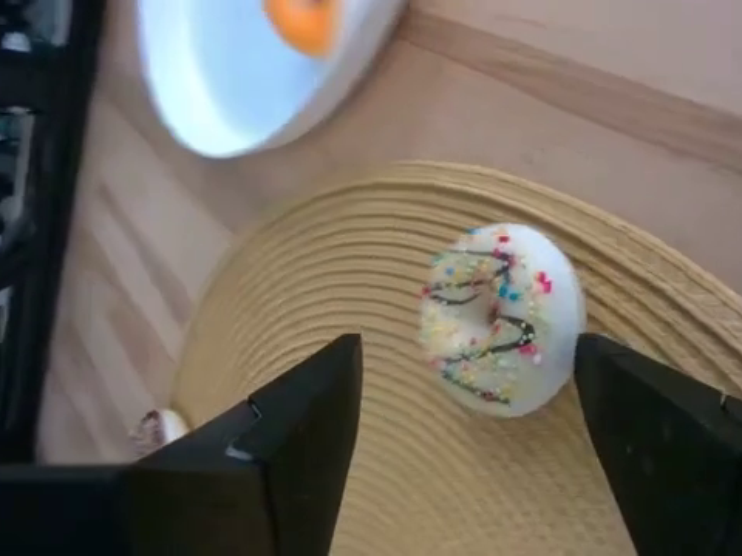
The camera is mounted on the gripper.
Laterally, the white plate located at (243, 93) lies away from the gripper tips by 9.9 centimeters to the left.
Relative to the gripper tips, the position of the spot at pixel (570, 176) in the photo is higher.
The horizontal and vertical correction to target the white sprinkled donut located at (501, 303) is 0.6 centimeters to the right and 0.8 centimeters up.
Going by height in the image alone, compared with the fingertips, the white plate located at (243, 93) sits higher.
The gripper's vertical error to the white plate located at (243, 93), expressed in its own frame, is 5.3 centimeters up.
